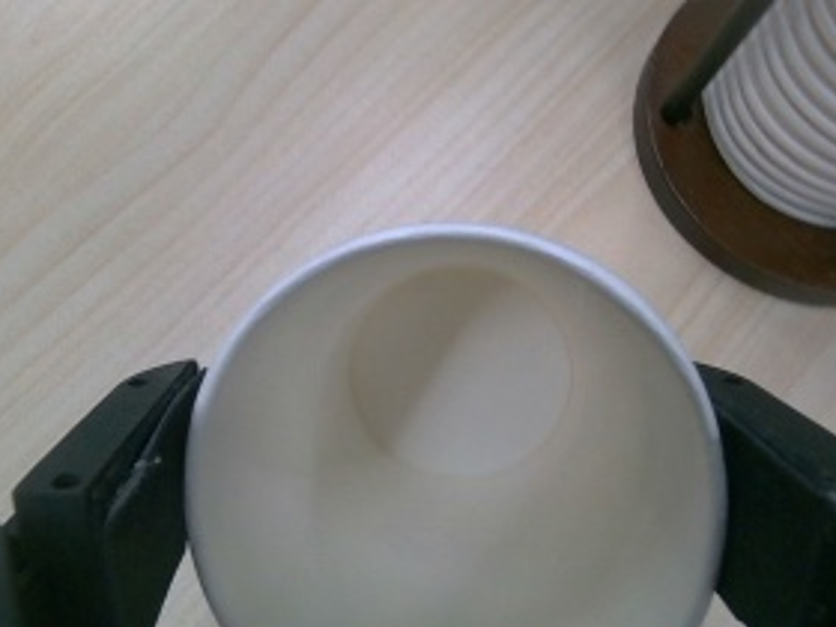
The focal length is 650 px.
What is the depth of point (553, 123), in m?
0.192
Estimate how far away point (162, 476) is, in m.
0.077
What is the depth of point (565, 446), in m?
0.102
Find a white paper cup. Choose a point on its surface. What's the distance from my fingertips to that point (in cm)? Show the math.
Where the fingertips would meet: at (420, 401), depth: about 11.4 cm
White paper cup: at (458, 473), depth: about 11.3 cm
Forward = object depth - fingertip depth = 11.3 - 11.4 = -0.1 cm
Right of the fingertips: about 0.7 cm
Down from the fingertips: about 1.2 cm
Total distance = sqrt(forward^2 + right^2 + down^2) = sqrt((-0.1)^2 + 0.7^2 + 1.2^2) = 1.4 cm
